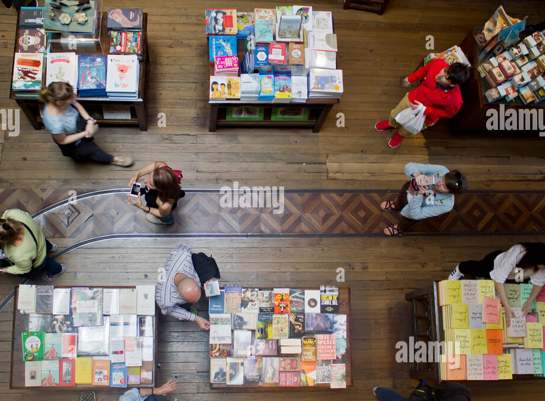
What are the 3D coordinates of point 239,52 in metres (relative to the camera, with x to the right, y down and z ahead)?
(-0.43, -1.88, 5.81)

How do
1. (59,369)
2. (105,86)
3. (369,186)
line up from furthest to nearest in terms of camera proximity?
(369,186) → (105,86) → (59,369)

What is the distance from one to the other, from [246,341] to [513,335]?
285cm

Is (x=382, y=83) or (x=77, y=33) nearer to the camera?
(x=77, y=33)

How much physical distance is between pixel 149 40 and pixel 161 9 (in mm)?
536

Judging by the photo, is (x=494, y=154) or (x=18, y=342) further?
(x=494, y=154)

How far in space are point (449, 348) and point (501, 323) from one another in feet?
2.14

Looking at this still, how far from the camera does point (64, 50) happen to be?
17.2 ft

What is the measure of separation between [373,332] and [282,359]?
4.76 ft

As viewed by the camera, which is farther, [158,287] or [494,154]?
[494,154]

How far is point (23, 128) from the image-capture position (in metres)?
5.70

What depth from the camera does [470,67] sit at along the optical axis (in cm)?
598

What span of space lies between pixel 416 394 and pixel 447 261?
179cm

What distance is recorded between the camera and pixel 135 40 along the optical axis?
5.36 metres

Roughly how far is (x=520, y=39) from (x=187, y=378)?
6.17m

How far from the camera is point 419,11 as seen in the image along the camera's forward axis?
701 centimetres

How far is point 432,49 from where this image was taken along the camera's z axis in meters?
6.82

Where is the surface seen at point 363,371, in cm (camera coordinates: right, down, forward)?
(109, 205, 528)

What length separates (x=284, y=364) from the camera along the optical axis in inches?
179

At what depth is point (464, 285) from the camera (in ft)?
15.7

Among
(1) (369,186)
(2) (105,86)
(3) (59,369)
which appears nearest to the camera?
(3) (59,369)

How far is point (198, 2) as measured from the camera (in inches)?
258

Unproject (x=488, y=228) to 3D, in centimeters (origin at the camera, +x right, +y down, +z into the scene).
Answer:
(285, 38, 602)
